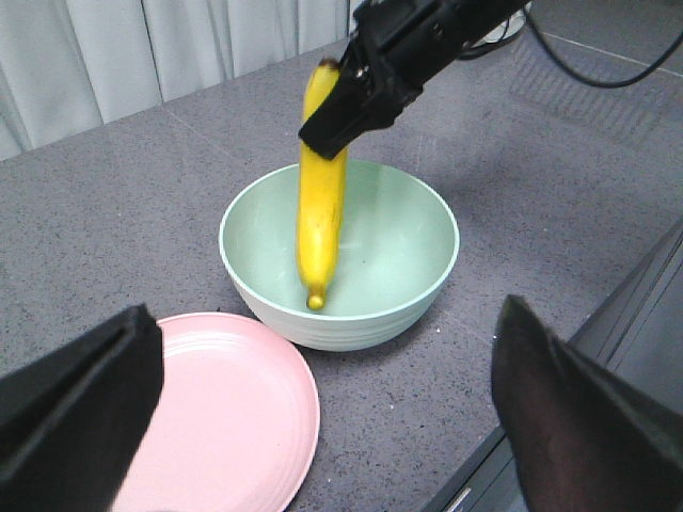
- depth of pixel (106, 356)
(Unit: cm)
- About 8.2 centimetres from the camera.
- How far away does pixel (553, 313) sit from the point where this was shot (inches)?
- Maybe 19.2 inches.
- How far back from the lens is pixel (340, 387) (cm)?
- 42.6 centimetres or so.
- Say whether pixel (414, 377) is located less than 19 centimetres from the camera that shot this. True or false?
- false
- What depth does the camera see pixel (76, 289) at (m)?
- Approximately 0.503 metres.
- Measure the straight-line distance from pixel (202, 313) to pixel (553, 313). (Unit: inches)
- ~12.5 inches
